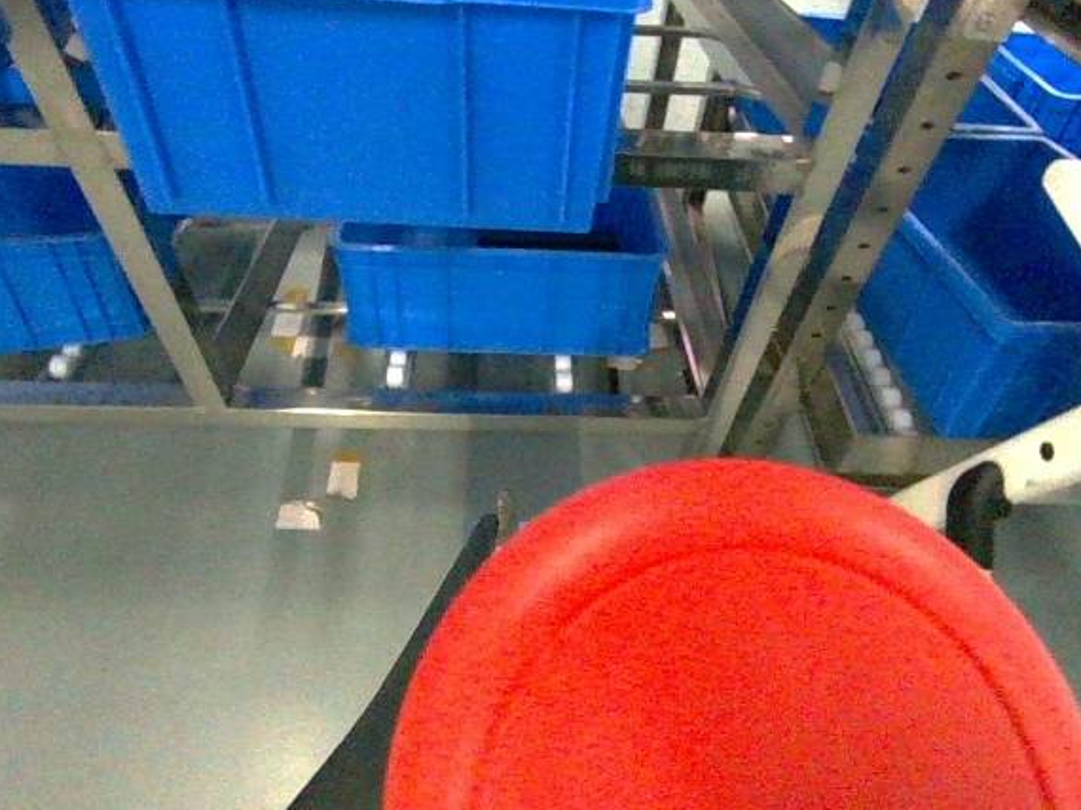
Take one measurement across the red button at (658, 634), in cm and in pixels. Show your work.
Physical span ≈ 6.9 cm
Edges: (433, 634), (1036, 634)
Span in pixels = 1036 - 433 = 603 px
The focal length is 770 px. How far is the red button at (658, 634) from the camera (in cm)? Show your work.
Distance = focal length × physical span / span in pixels = 770 × 6.9 / 603 = 8.8 cm
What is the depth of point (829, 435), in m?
0.956
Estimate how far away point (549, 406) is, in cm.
101.0
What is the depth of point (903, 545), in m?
0.090
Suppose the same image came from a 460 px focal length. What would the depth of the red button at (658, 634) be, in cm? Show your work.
Distance = focal length × physical span / span in pixels = 460 × 6.9 / 603 = 5.3 cm
